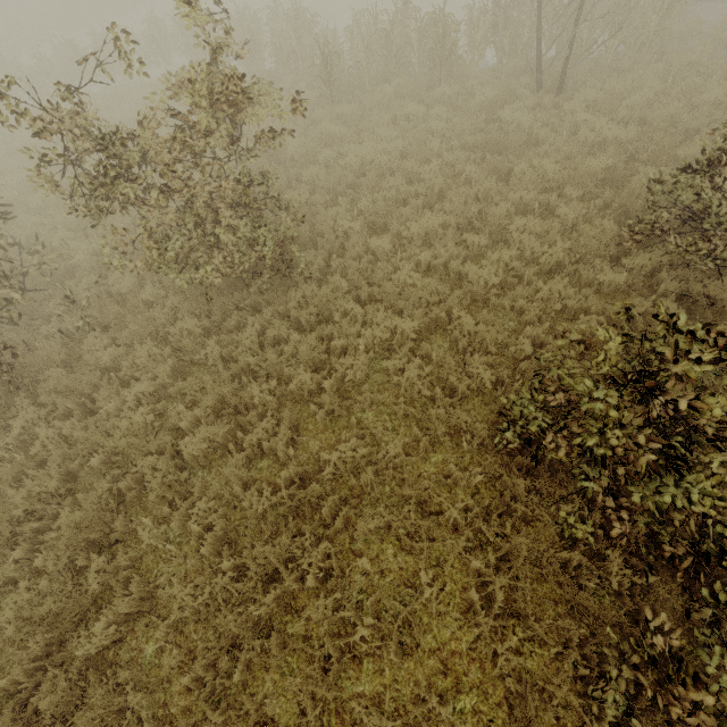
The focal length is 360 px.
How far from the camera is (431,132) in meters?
10.3

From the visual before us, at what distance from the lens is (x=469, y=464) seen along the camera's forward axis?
4910 millimetres

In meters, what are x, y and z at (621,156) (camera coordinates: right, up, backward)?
(5.70, 4.58, -8.02)

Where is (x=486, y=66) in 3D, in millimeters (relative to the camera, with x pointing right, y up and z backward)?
(4331, 10438, -12773)

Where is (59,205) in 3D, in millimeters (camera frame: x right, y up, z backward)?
(-8614, 4492, -10305)

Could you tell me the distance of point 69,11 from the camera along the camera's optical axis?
2631cm

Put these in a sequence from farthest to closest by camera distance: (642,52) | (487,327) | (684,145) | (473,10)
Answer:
(473,10) > (642,52) > (684,145) > (487,327)

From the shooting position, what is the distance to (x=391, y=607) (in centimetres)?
411

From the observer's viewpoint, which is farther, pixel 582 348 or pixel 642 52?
pixel 642 52

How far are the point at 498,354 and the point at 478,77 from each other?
10211 mm

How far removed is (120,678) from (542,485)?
5025 mm

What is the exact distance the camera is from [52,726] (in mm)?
3639

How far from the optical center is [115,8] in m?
27.6

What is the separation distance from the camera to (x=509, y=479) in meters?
4.35

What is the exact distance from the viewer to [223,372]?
613 centimetres

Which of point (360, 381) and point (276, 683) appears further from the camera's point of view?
point (360, 381)

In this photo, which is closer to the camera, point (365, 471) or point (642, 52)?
point (365, 471)

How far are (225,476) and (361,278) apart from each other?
13.1 feet

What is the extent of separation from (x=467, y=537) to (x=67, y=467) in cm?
595

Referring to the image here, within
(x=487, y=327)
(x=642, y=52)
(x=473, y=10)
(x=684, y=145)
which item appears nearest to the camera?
(x=487, y=327)

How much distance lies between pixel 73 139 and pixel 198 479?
4418 mm

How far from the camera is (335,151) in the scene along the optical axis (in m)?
10.0

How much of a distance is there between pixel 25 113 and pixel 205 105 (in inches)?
71.0
